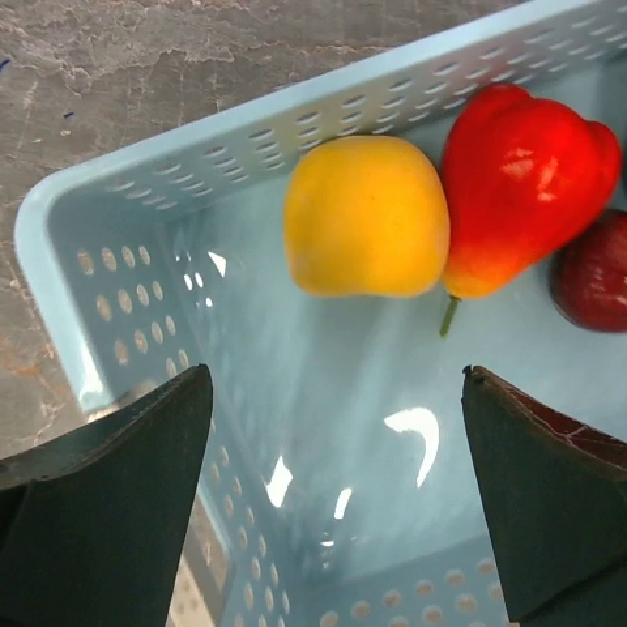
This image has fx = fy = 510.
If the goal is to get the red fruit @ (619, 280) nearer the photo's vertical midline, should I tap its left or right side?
right

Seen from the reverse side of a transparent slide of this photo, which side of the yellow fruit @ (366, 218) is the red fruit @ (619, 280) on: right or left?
left

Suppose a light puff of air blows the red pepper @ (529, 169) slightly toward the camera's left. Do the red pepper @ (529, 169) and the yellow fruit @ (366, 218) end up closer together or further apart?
closer together

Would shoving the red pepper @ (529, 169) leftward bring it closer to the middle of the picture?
yes

